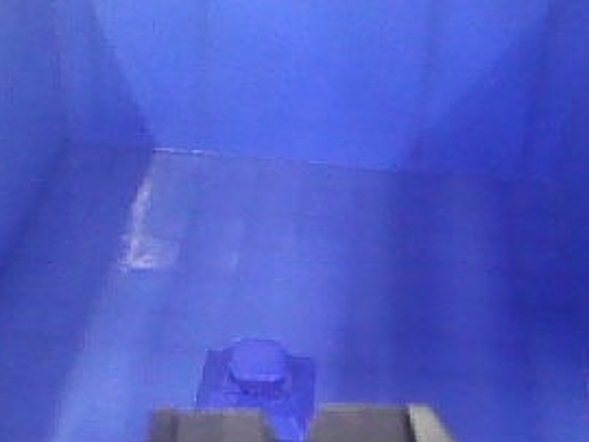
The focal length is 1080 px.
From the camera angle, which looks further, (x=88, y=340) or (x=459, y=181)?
(x=459, y=181)

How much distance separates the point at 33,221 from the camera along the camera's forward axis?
2.006 ft

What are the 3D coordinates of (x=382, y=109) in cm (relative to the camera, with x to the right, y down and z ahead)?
(5.4, -6.8, 65.1)

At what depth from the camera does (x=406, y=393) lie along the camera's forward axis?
20.58 inches

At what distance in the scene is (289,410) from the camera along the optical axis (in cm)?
42.3

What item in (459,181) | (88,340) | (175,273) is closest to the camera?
(88,340)

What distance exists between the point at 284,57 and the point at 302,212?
0.09 metres

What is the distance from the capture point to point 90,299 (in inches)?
22.23

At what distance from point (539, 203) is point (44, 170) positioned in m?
0.30

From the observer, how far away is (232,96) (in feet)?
2.14

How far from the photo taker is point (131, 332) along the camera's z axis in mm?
547

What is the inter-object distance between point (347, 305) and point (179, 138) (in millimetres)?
171

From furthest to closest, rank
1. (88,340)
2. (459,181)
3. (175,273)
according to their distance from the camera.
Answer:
(459,181) > (175,273) > (88,340)

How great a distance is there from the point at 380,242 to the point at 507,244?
7.2 cm

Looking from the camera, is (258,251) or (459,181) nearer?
(258,251)

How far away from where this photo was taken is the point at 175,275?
58.4cm

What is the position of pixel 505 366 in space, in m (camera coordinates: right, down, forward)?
(0.105, 0.073, 0.540)

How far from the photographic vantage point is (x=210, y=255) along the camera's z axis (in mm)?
599

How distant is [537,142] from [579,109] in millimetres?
38

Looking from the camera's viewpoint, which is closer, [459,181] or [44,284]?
[44,284]

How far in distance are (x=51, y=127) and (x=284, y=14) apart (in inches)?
6.09

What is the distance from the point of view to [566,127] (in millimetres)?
645

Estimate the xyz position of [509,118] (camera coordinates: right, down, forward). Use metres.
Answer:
(0.129, -0.062, 0.647)
